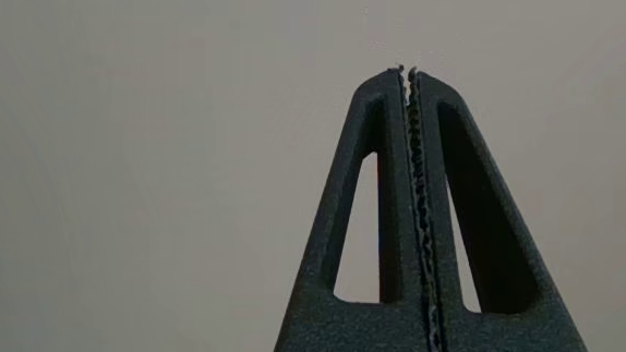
Prompt: how far away is the spot at x=598, y=88 from the spot at x=32, y=32
I need it in cm.
Response: 37.8 cm

Prompt: Quick sanity check: the spot at x=9, y=31 more than 90 cm out from the camera? Answer yes or no.
Response: No

Prompt: What's the distance between the spot at x=147, y=82 and the spot at x=176, y=153? I need it in cm.
Response: 6.0 cm

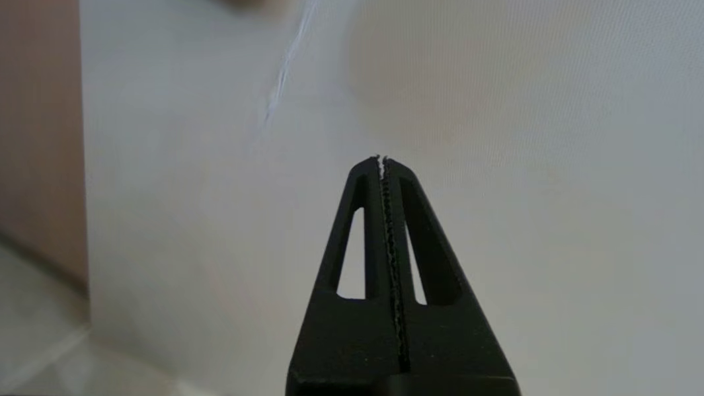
Prompt: how far away is the spot at x=260, y=38 from the spot at x=362, y=90
I need it in cm.
Response: 6.8 cm

Prompt: Quick sanity check: the spot at x=589, y=307 more than 25 cm out from the camera? Answer yes or no.
Response: Yes

Prompt: What's the distance between the spot at x=589, y=307 and the spot at x=524, y=357? I need it in cm.
Response: 10.1 cm

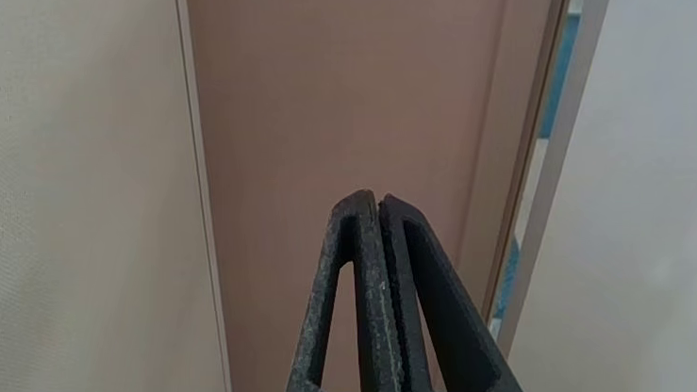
Prompt: how far away is the spot at x=136, y=280 from the spot at x=8, y=1
I need it in cm.
Response: 21.3 cm

Prompt: Quick sanity check: the spot at x=189, y=285 more than 80 cm out from the camera? Answer yes or no.
Response: No

Prompt: What's the distance between the spot at x=172, y=289 and the spot at x=189, y=285? I need it in cm.
Response: 5.5 cm

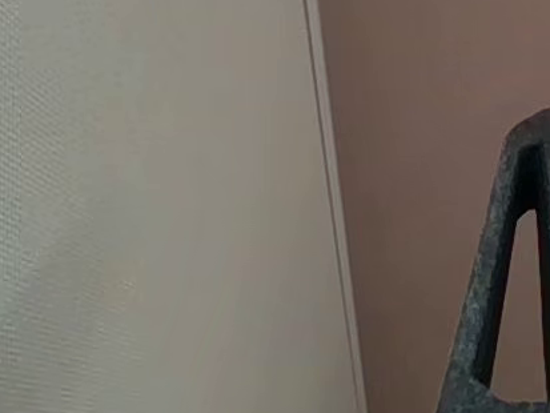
Prompt: how far away is the spot at x=127, y=248 from the spot at x=365, y=201
I need it in cm.
Response: 39.0 cm

Prompt: Quick sanity check: the spot at x=96, y=273 more than 67 cm out from the camera? Answer yes or no.
Response: No

Prompt: What's the distance between the spot at x=259, y=88 and the spot at x=39, y=388? I need it in cm.
Response: 22.7 cm

